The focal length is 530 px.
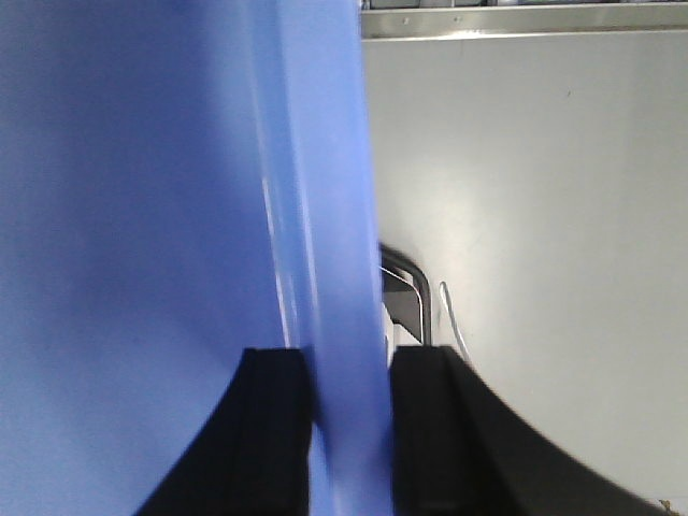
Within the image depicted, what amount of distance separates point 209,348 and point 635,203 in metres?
0.994

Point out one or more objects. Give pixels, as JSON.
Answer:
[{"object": "metal strip", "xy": [516, 22]}, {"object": "thin white cable", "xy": [452, 316]}]

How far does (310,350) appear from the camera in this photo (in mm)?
108

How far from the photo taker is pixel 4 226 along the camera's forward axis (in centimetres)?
16.3

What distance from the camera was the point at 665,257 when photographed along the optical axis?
43.27 inches

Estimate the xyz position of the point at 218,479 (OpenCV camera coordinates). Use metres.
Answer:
(-0.017, 0.034, 0.075)

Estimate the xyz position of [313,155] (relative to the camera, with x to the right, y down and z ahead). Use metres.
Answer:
(-0.006, -0.017, 0.103)

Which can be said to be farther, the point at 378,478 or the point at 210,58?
the point at 210,58

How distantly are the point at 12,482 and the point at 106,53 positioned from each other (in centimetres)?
15.1

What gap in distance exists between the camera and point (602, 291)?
3.142 feet

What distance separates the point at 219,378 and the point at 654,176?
41.10 inches

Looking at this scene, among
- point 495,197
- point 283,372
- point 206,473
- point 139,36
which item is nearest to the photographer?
point 206,473

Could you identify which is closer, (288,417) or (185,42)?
(288,417)

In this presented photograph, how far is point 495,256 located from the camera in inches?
38.67

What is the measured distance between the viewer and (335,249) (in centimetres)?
10.7

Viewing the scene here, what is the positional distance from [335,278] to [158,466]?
0.124m

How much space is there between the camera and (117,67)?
0.530 feet

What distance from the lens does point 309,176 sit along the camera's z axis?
0.104 meters
